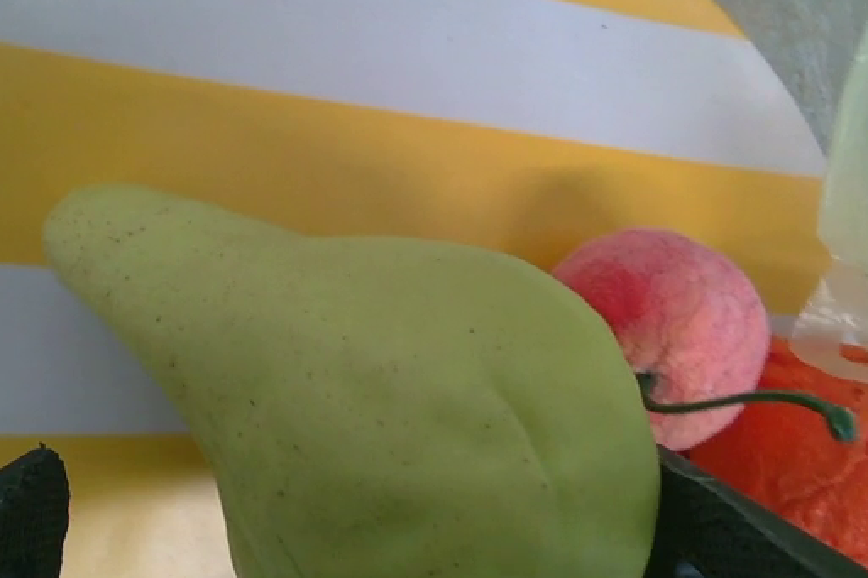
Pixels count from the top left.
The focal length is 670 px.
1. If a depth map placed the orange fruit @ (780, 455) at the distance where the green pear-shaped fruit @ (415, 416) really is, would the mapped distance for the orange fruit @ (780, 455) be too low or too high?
too low
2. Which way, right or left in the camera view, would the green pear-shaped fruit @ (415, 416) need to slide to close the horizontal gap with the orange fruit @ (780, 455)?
right
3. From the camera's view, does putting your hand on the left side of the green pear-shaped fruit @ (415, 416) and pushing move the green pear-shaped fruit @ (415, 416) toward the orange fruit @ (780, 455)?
yes
